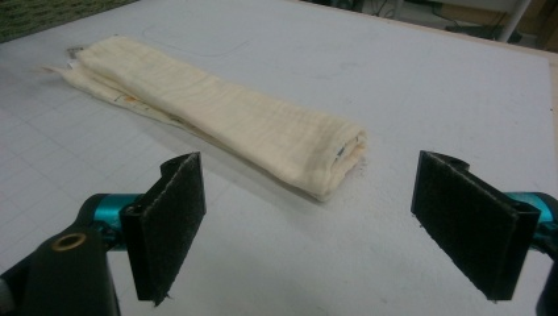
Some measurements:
Operator: which is deeper the spot at [154, 32] or the spot at [196, 108]
Robot: spot at [154, 32]
Operator: which is deeper the spot at [353, 296] or the spot at [456, 99]
Robot: spot at [456, 99]
Operator: which is deeper the spot at [458, 66] or the spot at [111, 170]
Robot: spot at [458, 66]
Operator: Find the depth of the spot at [133, 99]. Measure in inches. Just the number.
Robot: 10.4
